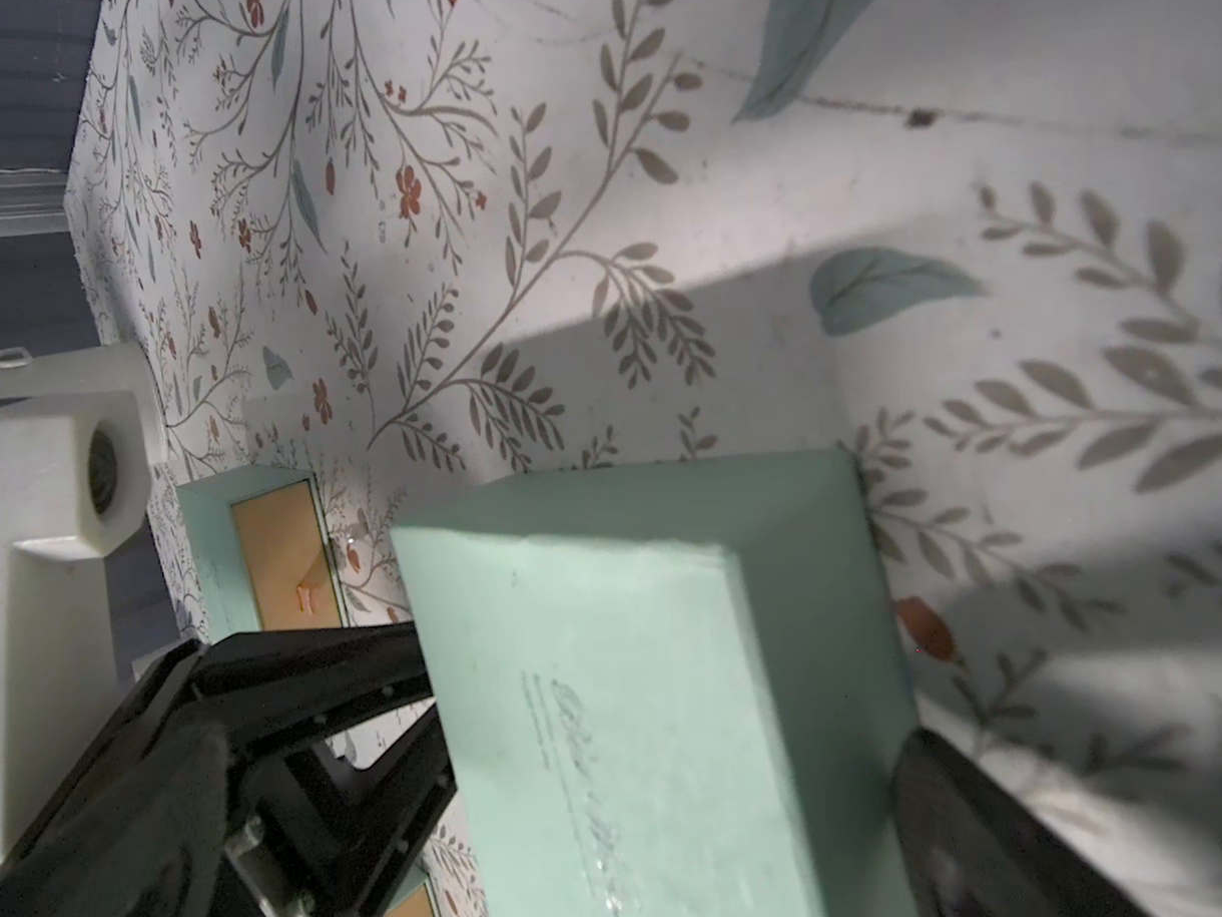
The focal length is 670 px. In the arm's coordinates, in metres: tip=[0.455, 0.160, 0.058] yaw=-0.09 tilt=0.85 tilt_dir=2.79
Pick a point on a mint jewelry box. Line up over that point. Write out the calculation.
Mint jewelry box: pixel (656, 618)
Going straight down, the gripper lands at: (609, 737)
Gap right in the picture ≈ 0.008 m
Gap up in the picture ≈ 0.023 m
Picture right, in the arm's axes = (cos(yaw), sin(yaw)) = (cos(-0.09), sin(-0.09)) = (0.996, -0.090)
Picture up, in the arm's axes = (-sin(yaw), cos(yaw)) = (0.090, 0.996)
Move = gap right × picture right + gap up × picture up = 0.008 × (0.996, -0.090) + 0.023 × (0.090, 0.996) = (0.010, 0.022) m
Goal = tip + move = (0.455, 0.160) + (0.010, 0.022) = (0.465, 0.182) m
Distance to move = √(0.010² + 0.022²) = 0.024 m
Already lined up (within 0.02 m)? 0.024 ≥ 0.02, so no
